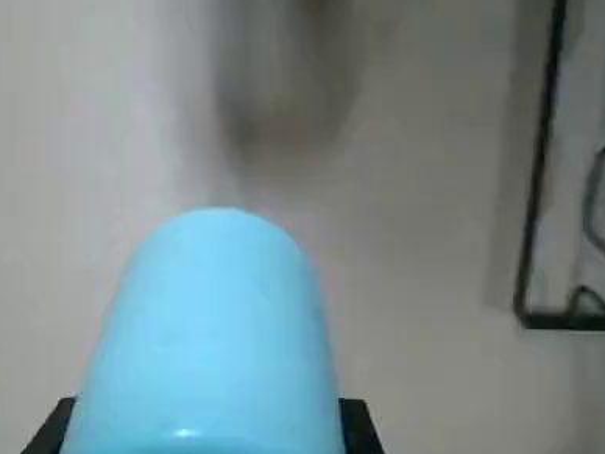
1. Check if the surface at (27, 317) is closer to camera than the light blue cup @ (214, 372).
No
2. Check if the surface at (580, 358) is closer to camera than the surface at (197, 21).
No
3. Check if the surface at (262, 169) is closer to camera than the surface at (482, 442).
Yes
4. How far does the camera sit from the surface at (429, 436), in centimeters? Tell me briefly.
I'd estimate 35.5 centimeters.
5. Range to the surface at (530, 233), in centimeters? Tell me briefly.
It's roughly 31.6 centimeters from the lens.
